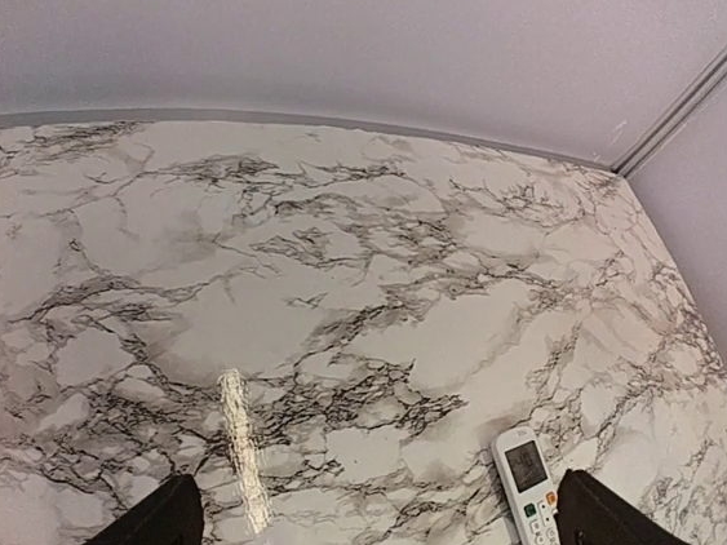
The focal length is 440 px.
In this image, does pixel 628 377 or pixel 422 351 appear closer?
pixel 422 351

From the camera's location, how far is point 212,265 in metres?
0.332

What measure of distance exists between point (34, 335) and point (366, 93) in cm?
42.3

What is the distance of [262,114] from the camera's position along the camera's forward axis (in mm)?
451

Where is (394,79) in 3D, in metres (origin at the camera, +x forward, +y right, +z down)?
(0.481, 0.036, -0.228)

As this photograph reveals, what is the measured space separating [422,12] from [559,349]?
38.5cm

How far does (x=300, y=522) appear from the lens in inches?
9.96

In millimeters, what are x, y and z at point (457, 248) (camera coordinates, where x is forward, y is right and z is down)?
(439, 96, -25)

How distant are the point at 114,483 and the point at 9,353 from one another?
0.119m

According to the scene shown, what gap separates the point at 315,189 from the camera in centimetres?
41.3

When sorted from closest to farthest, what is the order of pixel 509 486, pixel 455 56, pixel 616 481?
pixel 509 486, pixel 616 481, pixel 455 56

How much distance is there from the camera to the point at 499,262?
0.452 meters

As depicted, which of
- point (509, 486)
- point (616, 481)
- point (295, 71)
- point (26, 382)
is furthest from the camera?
point (295, 71)

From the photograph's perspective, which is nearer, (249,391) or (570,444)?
(249,391)

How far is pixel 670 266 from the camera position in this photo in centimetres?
62.4

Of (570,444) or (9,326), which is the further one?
(570,444)

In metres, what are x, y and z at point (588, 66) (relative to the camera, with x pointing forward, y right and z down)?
(0.517, 0.318, -0.295)

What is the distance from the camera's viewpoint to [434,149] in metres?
0.520

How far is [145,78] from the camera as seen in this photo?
382mm

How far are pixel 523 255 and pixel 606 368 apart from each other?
16.3cm

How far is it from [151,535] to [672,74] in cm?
83.3

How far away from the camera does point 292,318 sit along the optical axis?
1.089ft

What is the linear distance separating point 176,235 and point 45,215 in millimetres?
119
